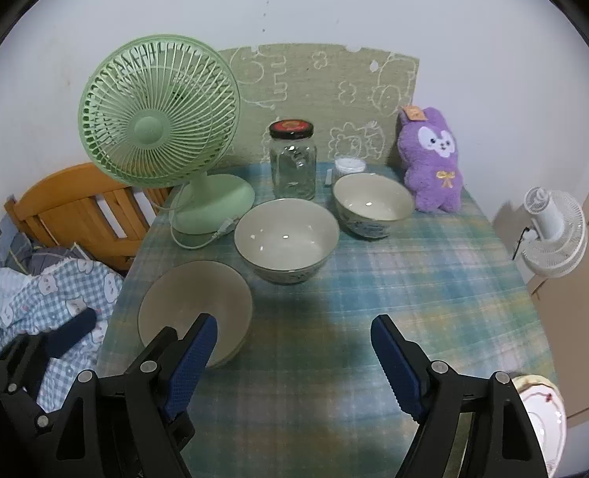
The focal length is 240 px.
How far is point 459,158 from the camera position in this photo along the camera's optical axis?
48.5 centimetres

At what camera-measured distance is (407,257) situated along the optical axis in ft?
1.12

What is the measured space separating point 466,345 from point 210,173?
0.58m

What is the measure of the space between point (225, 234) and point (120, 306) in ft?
0.69

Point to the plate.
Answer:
(543, 414)

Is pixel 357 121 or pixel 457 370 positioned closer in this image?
pixel 457 370

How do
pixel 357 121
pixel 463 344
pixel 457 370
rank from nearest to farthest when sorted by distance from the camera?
pixel 457 370 < pixel 463 344 < pixel 357 121

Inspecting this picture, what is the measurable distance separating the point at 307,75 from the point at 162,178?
0.32m

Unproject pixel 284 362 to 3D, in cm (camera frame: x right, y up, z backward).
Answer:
(-1.1, -13.7, -24.1)

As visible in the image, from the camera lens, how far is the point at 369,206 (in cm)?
37.9

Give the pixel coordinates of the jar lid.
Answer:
[291, 129]

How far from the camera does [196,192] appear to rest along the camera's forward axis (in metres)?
0.41

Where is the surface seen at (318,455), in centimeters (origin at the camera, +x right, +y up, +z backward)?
(2.5, -21.3, -16.5)

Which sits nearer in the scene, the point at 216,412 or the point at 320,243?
the point at 216,412

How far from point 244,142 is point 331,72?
0.765ft

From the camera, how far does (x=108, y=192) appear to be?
510mm

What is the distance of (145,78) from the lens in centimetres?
18.0

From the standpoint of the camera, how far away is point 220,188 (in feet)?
1.46

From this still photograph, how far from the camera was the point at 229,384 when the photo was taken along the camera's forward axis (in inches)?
8.74
